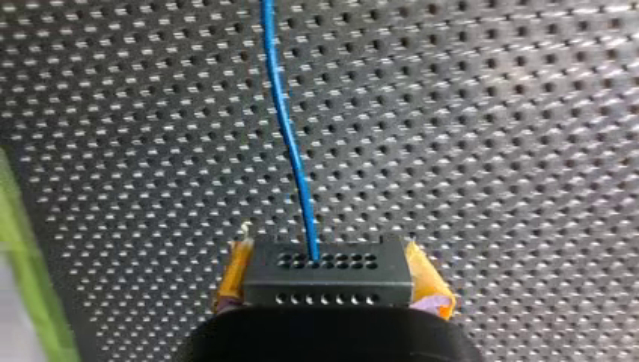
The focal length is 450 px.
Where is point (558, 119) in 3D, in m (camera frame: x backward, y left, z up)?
(-0.335, -0.174, 0.054)

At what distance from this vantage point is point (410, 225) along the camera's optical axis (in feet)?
1.269

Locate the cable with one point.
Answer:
[291,142]

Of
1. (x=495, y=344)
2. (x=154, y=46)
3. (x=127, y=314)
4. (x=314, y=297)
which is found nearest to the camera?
(x=314, y=297)

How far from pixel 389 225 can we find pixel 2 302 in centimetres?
42.1

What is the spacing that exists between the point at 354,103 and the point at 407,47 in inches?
2.19

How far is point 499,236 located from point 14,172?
42.8 centimetres

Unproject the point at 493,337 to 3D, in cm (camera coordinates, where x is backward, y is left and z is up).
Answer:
(-43.0, -16.3, -13.5)

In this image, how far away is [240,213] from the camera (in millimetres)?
401

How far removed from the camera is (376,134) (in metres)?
0.355

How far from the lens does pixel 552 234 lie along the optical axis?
0.376m

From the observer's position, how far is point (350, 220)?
39.1 centimetres

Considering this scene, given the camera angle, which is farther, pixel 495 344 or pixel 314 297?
pixel 495 344

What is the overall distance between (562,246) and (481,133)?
124 millimetres

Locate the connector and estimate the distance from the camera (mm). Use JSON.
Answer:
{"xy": [327, 279], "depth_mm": 108}

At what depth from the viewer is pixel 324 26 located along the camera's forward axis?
0.324 meters

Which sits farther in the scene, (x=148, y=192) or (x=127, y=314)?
(x=127, y=314)

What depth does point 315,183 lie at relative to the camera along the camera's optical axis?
379mm

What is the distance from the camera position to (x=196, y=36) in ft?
1.106
